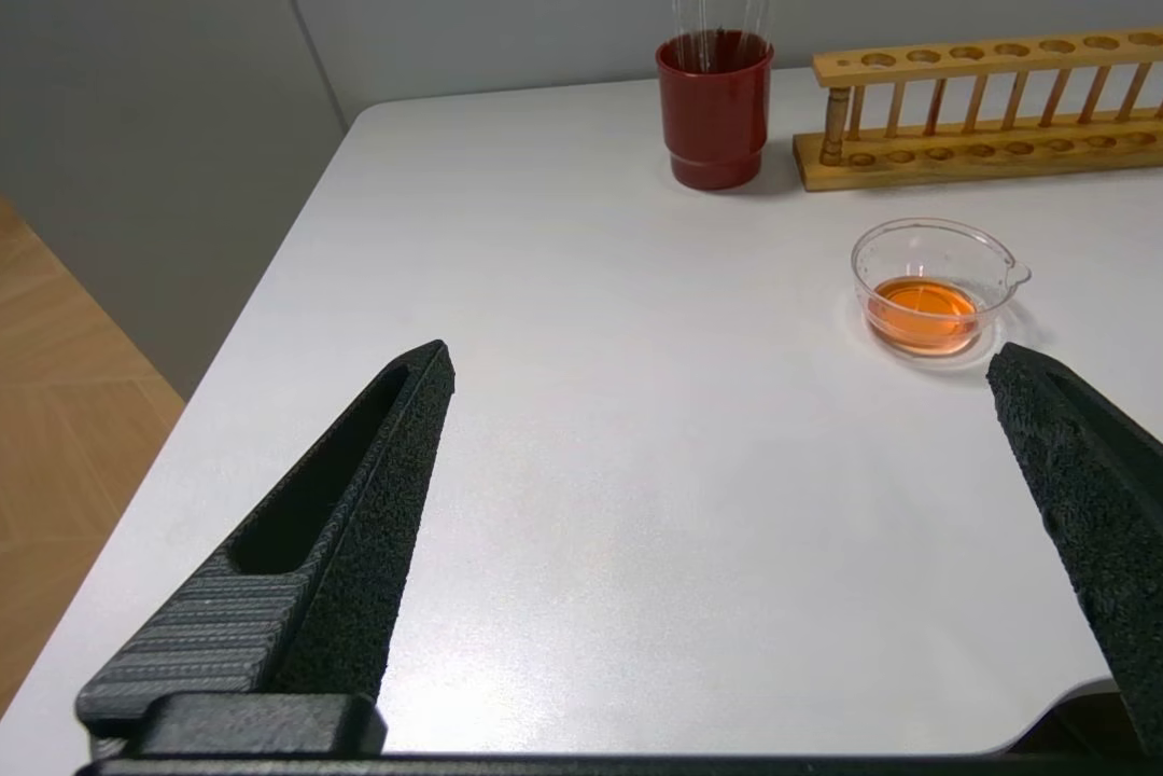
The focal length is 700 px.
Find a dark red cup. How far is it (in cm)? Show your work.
Pixel: (714, 107)
Edges: (663, 116), (767, 105)
Size in pixels = √((767 - 663)² + (116 - 105)²) = 105 px
Actual size ≈ 7.3 cm
Depth = focal length · actual size / size in pixels = 700 · 7.3 / 105 = 48.7 cm
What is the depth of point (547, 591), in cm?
30.4
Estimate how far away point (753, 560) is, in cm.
30.6
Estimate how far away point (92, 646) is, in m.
0.301
